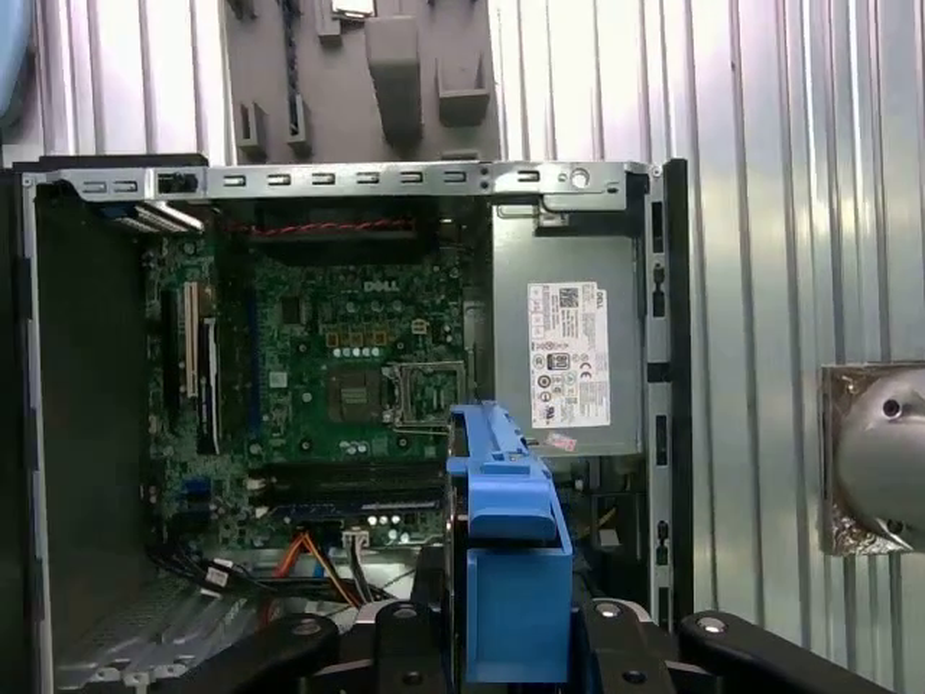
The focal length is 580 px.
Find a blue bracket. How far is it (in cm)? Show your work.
Location: (518, 577)
Edge pixels: (470, 546), (568, 538)
Size in the image = sqrt((568 - 470)^2 + (546 - 538)^2) = 98 px
Physical size ≈ 2.1 cm
Depth = focal length * physical size / size in the image = 580 * 2.1 / 98 = 12.4 cm
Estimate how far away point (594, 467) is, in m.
0.426
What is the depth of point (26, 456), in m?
0.300
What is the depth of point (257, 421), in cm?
44.0
